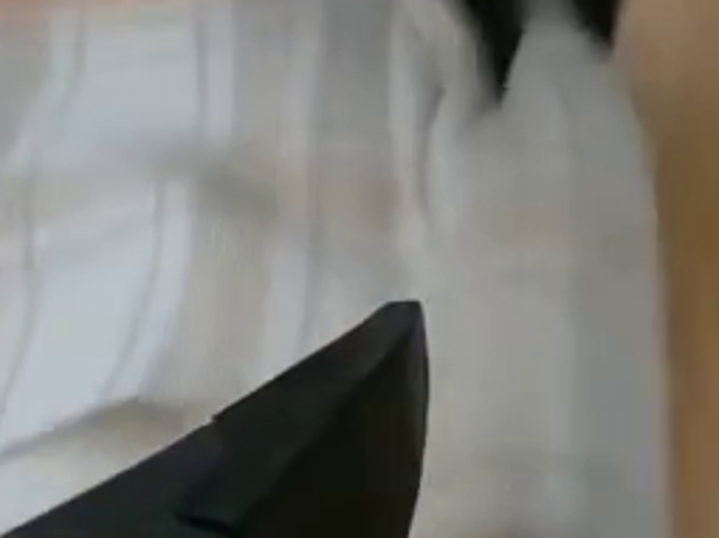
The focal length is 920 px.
Between the point at <173, 215> and the point at <153, 46>, the nearer to the camera turns out to be the point at <173, 215>.
The point at <49, 153> sits 11 inches from the camera.
Going straight from the point at <153, 46> to the point at <173, 215> covers 3 inches.
The camera is separated from the point at <382, 190> by 9 inches.
Between the point at <164, 297> and the point at <545, 347>, the object deeper in the scene is the point at <164, 297>.
Seen from the camera, the point at <551, 80> lies at a depth of 9 inches.
Between the point at <164, 297> and the point at <382, 190>, the distance is 2 inches.
